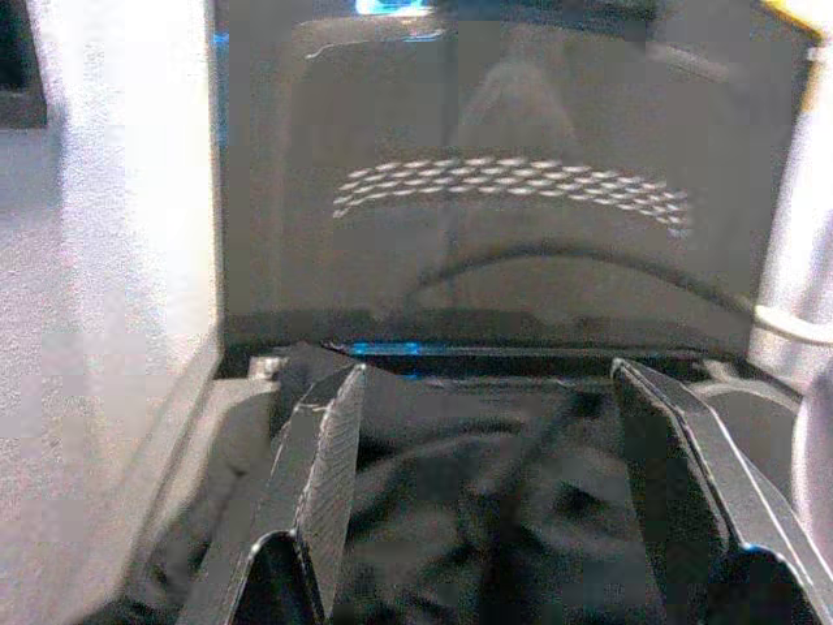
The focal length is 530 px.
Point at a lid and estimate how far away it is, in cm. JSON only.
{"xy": [461, 172], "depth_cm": 39.5}
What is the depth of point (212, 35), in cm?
34.9
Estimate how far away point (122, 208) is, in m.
0.528
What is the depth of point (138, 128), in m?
0.506
